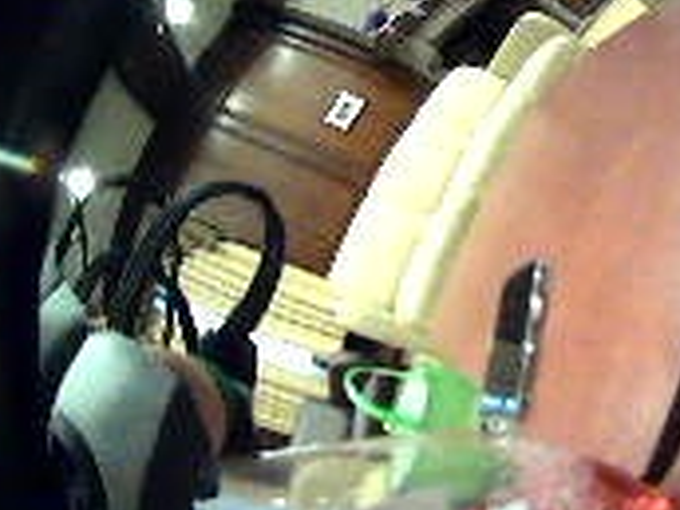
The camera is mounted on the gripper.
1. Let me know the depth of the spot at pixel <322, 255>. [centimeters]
The spot at pixel <322, 255> sits about 312 centimeters away.
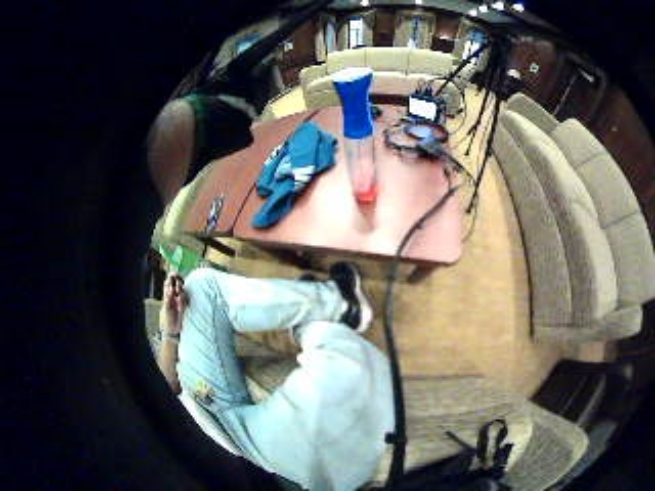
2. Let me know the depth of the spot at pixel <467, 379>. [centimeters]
The spot at pixel <467, 379> sits about 50 centimeters away.
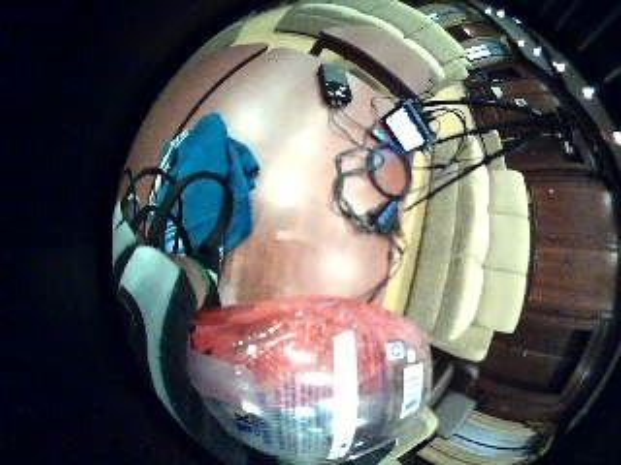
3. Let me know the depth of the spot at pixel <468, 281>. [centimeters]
The spot at pixel <468, 281> sits about 83 centimeters away.
